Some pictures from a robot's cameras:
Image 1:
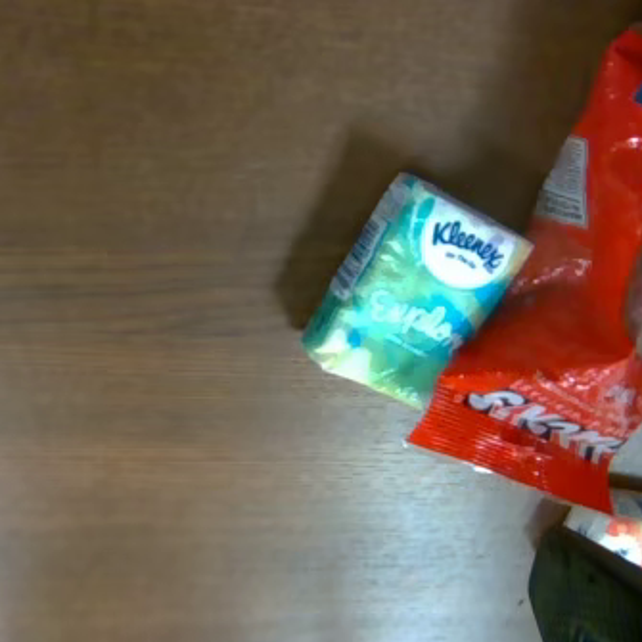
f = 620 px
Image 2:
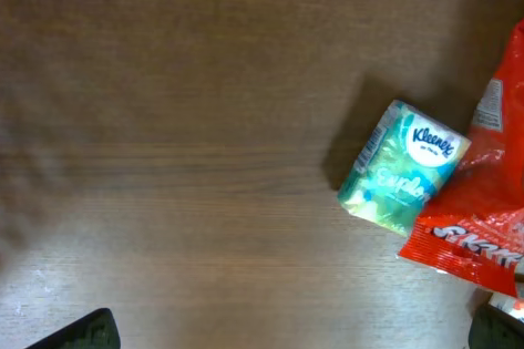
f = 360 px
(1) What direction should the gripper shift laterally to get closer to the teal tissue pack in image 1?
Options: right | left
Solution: right
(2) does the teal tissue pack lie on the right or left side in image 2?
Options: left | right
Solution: right
